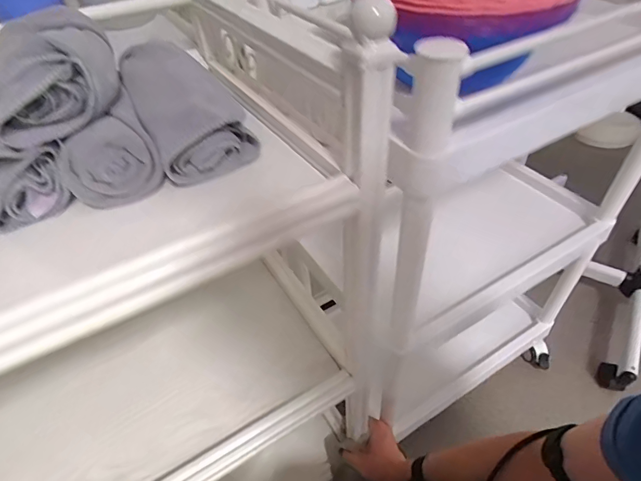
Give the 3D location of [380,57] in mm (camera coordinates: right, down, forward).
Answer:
(35, -108, 240)

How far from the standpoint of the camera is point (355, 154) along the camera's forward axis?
289mm

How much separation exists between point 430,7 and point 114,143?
10.58 inches

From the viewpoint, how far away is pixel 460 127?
0.329 metres

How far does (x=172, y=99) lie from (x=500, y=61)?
259mm

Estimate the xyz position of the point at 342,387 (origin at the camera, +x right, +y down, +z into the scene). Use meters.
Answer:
(0.027, 0.184, 0.509)

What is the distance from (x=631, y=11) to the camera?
0.358m

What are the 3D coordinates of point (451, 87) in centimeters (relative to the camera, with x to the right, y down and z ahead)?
(9.4, -11.0, 29.1)

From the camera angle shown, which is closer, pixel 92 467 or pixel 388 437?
pixel 92 467

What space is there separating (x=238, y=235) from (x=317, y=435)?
597 millimetres

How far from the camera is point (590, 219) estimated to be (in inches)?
26.90

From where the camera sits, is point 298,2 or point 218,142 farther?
point 298,2

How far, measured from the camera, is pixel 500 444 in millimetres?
458

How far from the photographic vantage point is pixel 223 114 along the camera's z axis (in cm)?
32.7

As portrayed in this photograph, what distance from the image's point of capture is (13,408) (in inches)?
20.06

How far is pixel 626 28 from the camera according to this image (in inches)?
14.78

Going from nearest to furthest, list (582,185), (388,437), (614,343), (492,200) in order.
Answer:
(388,437), (492,200), (614,343), (582,185)

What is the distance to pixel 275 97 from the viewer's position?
0.399 meters

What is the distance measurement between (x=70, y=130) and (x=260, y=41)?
0.164 metres

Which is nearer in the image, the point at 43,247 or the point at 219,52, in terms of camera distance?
the point at 43,247

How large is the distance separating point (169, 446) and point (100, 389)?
12.5 cm

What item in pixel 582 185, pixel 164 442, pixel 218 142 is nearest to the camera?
pixel 218 142

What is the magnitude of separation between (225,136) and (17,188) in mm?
156
